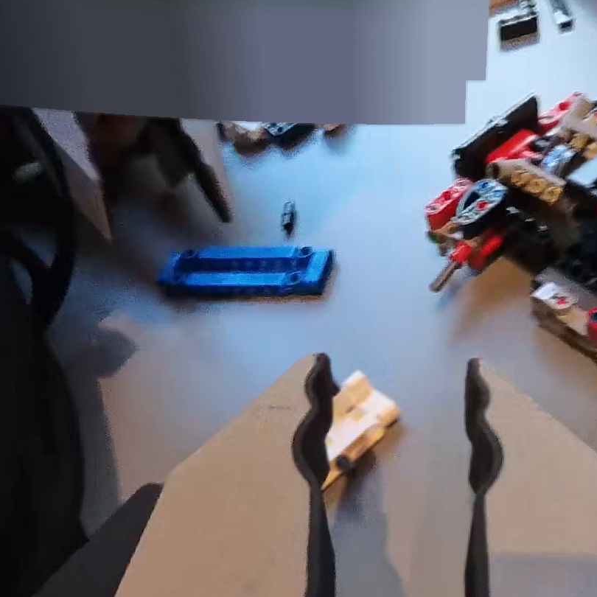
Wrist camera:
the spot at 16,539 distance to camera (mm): 236
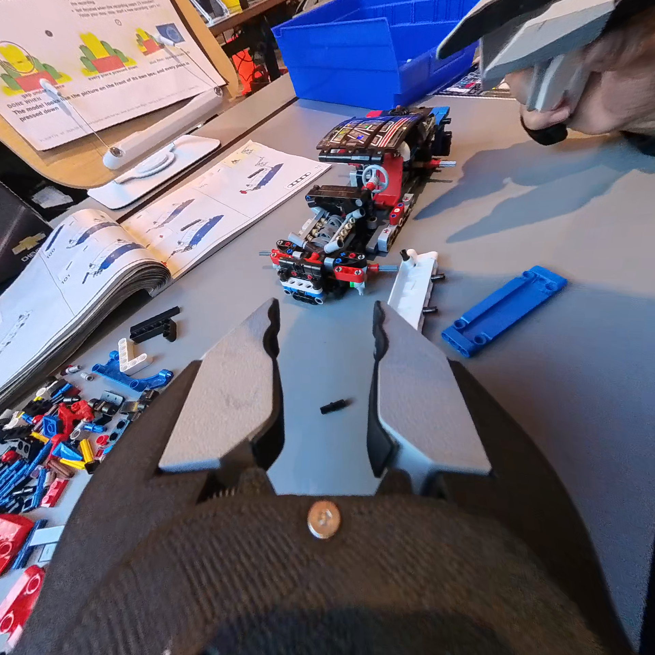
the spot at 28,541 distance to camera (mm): 162
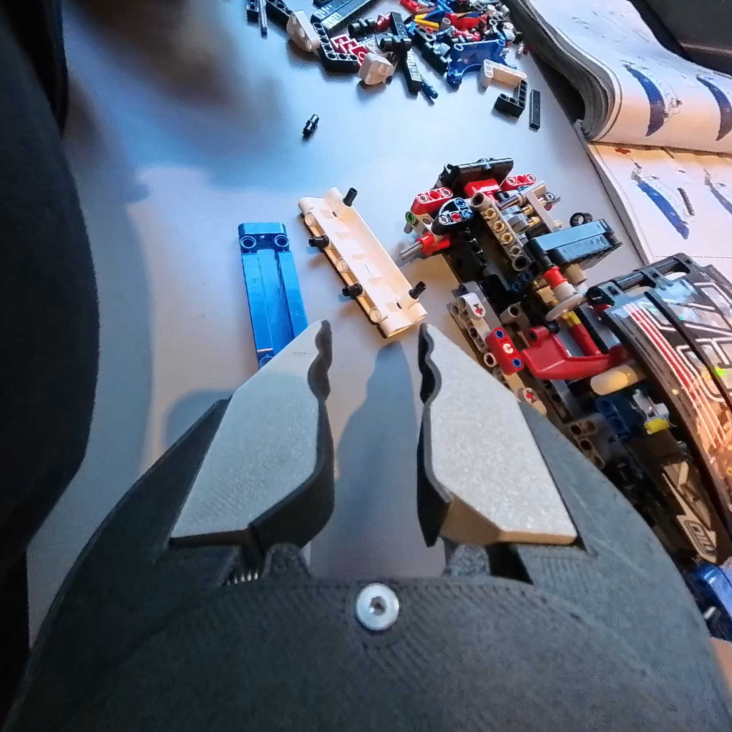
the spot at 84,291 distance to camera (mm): 116
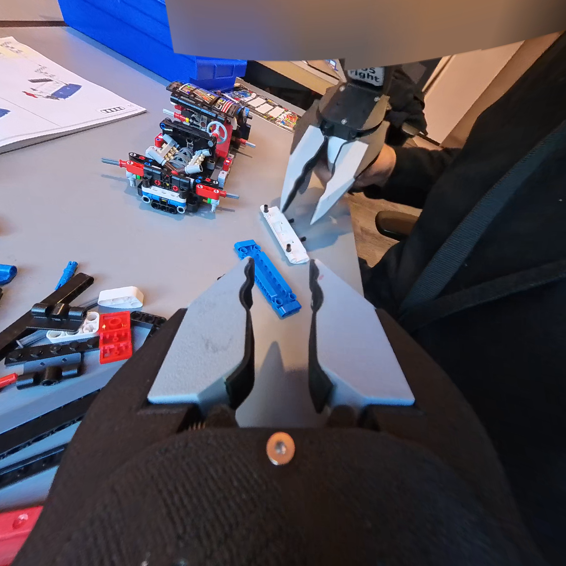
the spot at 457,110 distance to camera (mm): 4555
